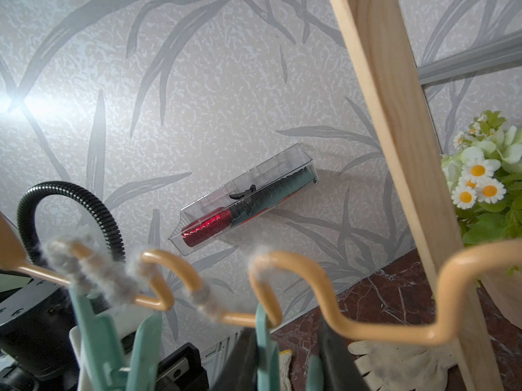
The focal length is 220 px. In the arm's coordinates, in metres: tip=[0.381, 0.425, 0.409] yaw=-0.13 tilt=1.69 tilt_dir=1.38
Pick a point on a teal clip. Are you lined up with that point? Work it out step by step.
Teal clip: at (264, 338)
Where the gripper would land if lowered vertically: (289, 322)
Gap right in the picture: about -0.005 m
Gap up in the picture: about -0.014 m
Picture right, in the arm's axes = (cos(yaw), sin(yaw)) = (cos(-0.13), sin(-0.13)) = (0.992, -0.130)
Picture up, in the arm's axes = (-sin(yaw), cos(yaw)) = (0.130, 0.992)
Move = gap right * picture right + gap up * picture up = -0.005 * (0.992, -0.130) + (-0.014) * (0.130, 0.992) = (-0.007, -0.013) m
Target = tip + move = (0.381, 0.425) + (-0.007, -0.013) = (0.374, 0.412) m
Distance to move = sqrt((-0.007)^2 + (-0.013)^2) = 0.015 m
Lined up (within 0.02 m)? 0.015 < 0.02, so yes
